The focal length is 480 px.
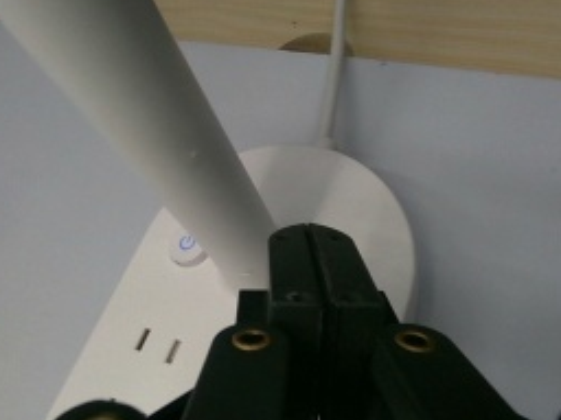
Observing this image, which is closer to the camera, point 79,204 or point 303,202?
point 303,202

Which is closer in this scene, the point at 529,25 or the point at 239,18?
the point at 529,25

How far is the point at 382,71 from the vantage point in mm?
227

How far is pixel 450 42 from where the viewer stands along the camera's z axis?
0.813 feet

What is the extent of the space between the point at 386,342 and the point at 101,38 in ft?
0.207

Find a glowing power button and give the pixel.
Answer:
(185, 248)

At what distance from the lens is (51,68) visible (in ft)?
0.253

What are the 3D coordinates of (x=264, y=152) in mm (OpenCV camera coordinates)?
(-7, -22, 184)

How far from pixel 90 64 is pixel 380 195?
109 millimetres

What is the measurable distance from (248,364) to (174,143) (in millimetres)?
48

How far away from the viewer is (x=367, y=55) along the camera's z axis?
262 mm

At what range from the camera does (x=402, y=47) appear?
0.257 m

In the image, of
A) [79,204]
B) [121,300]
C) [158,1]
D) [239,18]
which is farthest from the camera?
[158,1]

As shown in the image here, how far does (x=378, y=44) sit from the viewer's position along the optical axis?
0.262m

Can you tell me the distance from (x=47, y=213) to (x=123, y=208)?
0.154 ft

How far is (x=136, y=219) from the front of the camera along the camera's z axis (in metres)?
0.221

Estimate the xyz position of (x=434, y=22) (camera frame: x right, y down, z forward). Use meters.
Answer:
(0.081, -0.099, 0.258)

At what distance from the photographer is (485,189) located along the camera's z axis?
183mm
